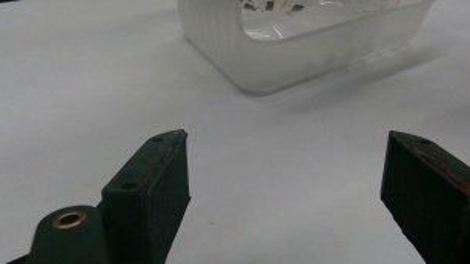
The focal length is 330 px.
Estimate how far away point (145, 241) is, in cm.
7.0
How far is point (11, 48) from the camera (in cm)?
29.3
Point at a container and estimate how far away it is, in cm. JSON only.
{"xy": [274, 43], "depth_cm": 23.0}
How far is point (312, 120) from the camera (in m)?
0.252
